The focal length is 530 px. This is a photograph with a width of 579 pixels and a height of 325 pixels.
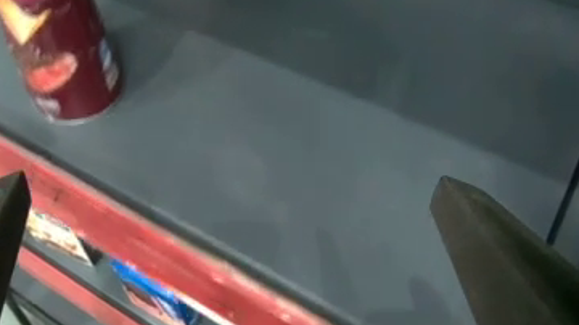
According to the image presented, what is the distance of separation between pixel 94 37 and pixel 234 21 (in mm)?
125

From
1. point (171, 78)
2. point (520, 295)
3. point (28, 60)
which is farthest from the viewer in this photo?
point (171, 78)

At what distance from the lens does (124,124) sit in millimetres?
348

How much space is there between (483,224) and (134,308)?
2.110 feet

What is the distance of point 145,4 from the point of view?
413 millimetres

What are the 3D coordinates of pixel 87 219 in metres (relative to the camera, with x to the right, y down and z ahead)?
(-0.131, 0.037, 0.329)

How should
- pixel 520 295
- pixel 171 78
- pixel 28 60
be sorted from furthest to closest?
pixel 171 78 → pixel 28 60 → pixel 520 295

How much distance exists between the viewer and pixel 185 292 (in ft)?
1.04

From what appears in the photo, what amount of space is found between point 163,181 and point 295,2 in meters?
0.18

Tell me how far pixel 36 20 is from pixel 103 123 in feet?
0.30

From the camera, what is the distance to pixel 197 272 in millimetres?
303

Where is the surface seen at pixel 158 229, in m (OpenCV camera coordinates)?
(-0.077, 0.040, 0.305)

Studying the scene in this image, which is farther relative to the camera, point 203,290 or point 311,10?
point 311,10

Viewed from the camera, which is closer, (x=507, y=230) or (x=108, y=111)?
(x=507, y=230)

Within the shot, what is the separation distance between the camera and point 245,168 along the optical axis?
1.100ft

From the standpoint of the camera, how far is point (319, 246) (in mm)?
309

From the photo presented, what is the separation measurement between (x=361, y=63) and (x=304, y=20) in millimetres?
57

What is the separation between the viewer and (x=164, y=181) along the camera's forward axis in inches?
12.84

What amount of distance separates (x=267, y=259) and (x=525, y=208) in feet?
0.50

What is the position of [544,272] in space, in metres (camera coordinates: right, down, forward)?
(0.044, 0.019, 0.099)

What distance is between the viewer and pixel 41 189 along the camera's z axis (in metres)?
0.34

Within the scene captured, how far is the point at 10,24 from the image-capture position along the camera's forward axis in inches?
10.93

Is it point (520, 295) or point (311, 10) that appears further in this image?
point (311, 10)
